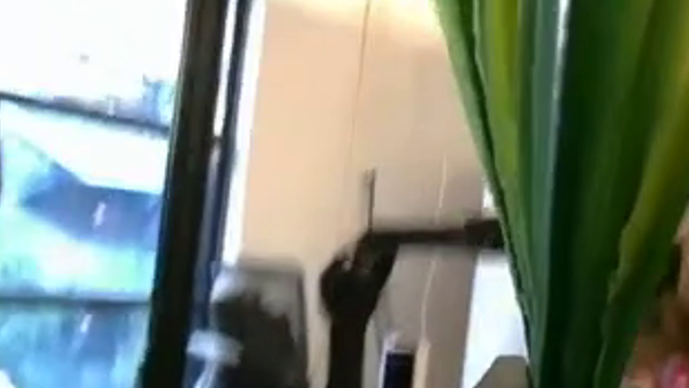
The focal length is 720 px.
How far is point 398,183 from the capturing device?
390.9 cm

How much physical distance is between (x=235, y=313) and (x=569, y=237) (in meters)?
3.26

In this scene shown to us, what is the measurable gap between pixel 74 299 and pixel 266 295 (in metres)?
0.87

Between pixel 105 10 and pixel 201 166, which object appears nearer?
pixel 201 166

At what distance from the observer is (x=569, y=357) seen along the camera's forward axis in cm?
8.1

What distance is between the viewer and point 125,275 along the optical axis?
3634 mm

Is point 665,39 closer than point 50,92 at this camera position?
Yes

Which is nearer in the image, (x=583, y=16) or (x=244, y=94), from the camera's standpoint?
(x=583, y=16)

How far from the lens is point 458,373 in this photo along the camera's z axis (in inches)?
152.57

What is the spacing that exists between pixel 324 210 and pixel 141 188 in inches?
33.54

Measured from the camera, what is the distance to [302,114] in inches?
144.37

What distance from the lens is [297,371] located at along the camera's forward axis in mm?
3333

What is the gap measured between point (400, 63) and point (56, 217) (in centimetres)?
177.6

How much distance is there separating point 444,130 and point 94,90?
170.5 cm

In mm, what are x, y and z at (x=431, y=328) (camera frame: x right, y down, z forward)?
(480, 743, 3938)

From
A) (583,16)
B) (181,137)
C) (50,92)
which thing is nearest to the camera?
(583,16)

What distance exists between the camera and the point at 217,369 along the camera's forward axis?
317.4cm

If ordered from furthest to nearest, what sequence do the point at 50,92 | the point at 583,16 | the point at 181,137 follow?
1. the point at 50,92
2. the point at 181,137
3. the point at 583,16

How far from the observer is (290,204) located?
3676 mm

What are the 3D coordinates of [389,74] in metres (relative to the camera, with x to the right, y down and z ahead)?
(0.244, -0.614, 3.834)

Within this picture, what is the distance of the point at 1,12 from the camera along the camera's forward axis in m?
3.39

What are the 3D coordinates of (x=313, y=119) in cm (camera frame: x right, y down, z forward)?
(-13.5, -36.2, 369.5)

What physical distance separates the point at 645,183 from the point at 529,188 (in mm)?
13
